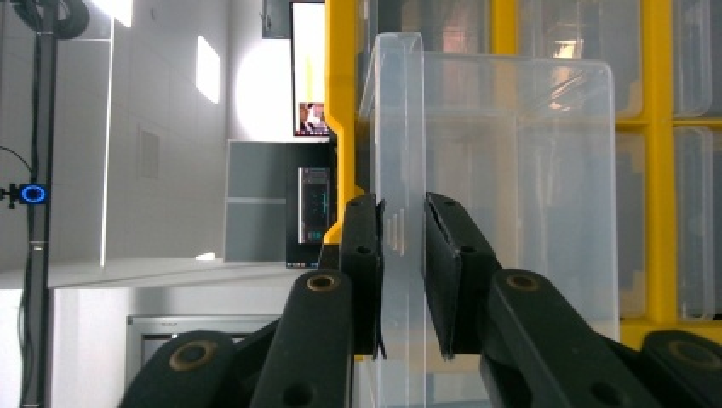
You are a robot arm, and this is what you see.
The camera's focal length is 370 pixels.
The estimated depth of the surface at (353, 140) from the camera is 20.5 centimeters.
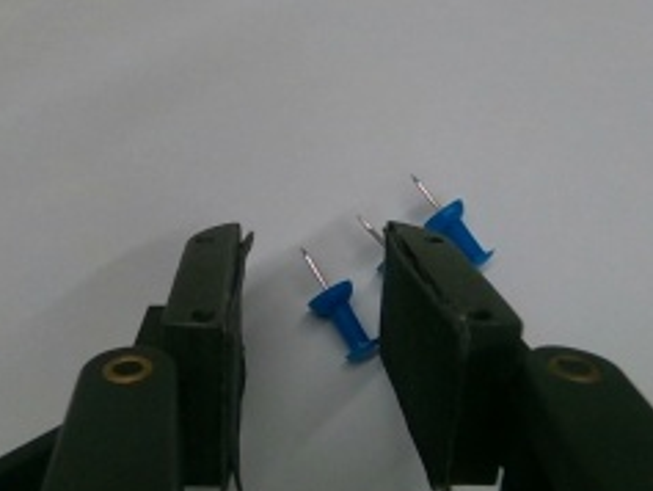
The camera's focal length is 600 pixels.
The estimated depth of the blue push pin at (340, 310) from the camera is 11.4 centimeters.
